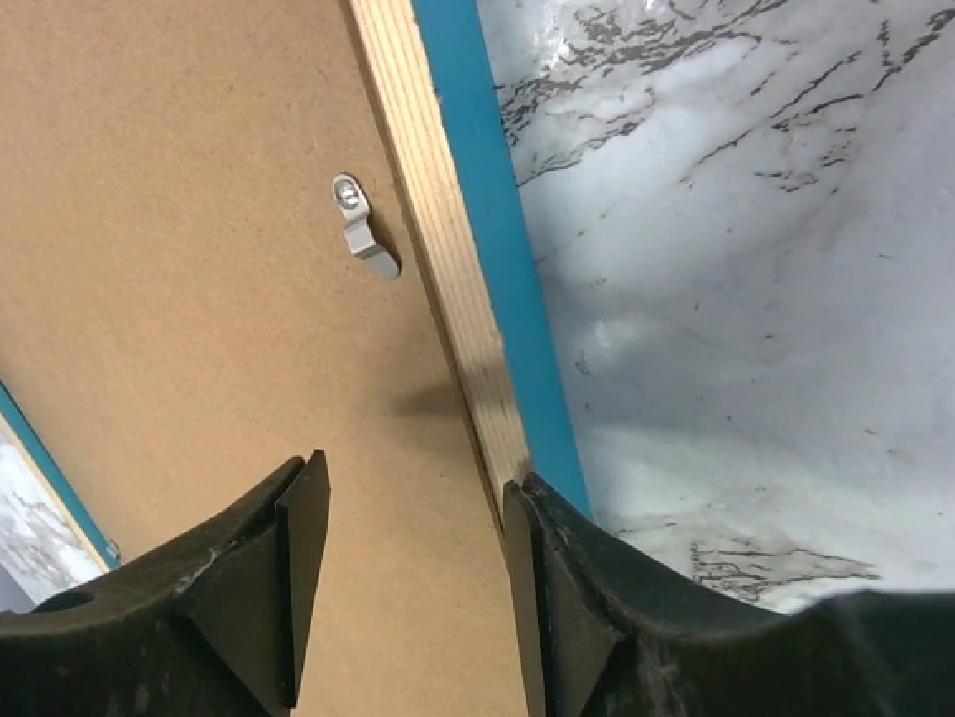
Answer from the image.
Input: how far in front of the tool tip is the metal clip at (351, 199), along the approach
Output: 4 centimeters.
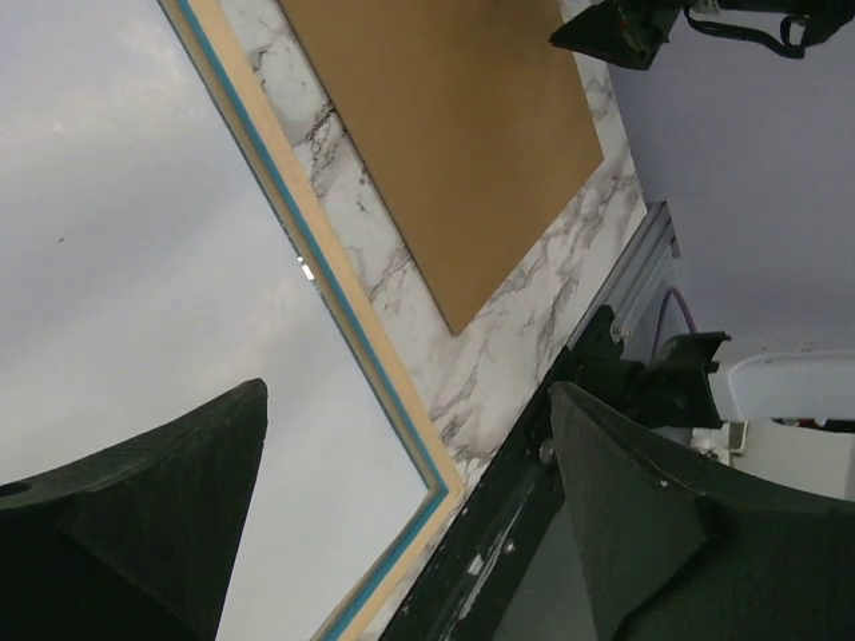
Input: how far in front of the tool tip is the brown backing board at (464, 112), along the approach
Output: 32 centimeters.
